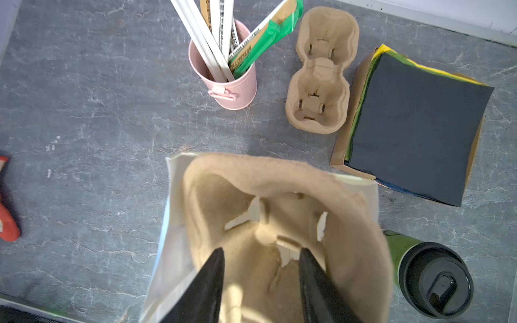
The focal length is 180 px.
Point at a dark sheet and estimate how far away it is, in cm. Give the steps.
Pixel: (422, 110)
Opposite edges: (402, 187), (434, 74)
Apparent size = sqrt((434 - 402)**2 + (187 - 74)**2) = 117 px
Actual size ~ 19.6 cm
Depth = focal length * actual size / apparent size = 180 * 19.6 / 117 = 30.2 cm
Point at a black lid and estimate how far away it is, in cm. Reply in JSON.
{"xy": [437, 281], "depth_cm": 23.2}
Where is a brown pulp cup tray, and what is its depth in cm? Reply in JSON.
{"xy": [318, 93], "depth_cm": 35.1}
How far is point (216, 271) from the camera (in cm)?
8.2
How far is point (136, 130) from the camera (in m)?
0.367
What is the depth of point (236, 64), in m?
0.287
